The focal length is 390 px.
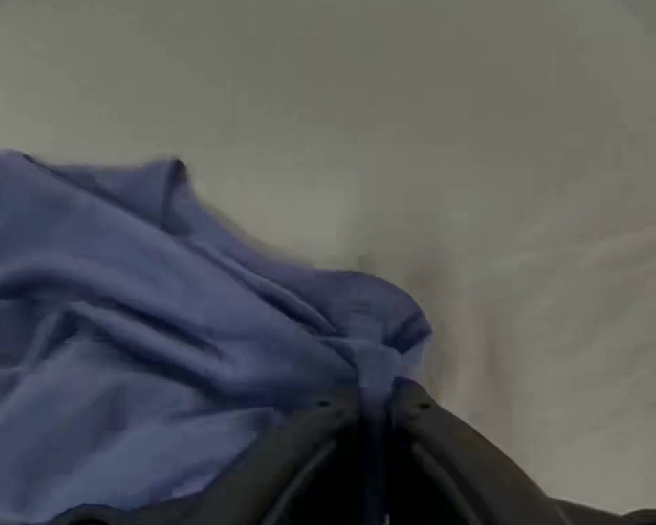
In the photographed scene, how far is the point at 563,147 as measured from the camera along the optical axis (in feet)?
0.800

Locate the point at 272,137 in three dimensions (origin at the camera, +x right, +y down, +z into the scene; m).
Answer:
(-0.040, -0.087, 0.265)

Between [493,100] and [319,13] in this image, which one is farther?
[319,13]

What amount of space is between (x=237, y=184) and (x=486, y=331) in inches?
6.81

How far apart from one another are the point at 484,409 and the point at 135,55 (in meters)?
0.447

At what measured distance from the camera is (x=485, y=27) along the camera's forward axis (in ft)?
1.149

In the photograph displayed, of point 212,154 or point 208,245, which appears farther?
point 212,154

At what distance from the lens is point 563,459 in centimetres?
14.9

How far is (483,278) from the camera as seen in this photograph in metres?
0.199

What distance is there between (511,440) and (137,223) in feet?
0.745

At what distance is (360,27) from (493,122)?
0.193 metres

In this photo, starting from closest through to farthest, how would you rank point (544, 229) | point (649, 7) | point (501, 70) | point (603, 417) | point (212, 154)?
point (603, 417)
point (544, 229)
point (212, 154)
point (501, 70)
point (649, 7)

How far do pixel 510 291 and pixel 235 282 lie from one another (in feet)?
0.470

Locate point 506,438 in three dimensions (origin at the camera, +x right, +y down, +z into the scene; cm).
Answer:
(8.0, 8.5, 15.9)

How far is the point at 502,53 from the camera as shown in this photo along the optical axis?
318 mm

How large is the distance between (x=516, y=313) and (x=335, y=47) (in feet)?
0.940

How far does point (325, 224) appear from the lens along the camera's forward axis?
0.737 ft

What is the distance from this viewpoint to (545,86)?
28.4cm

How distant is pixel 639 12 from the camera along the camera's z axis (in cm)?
41.4

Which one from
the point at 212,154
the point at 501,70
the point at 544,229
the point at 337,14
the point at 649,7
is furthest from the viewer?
the point at 649,7

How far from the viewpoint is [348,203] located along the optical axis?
23.1 cm

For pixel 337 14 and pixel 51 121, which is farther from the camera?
pixel 337 14

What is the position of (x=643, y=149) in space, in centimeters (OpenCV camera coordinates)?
(25.5, -8.6, 23.7)
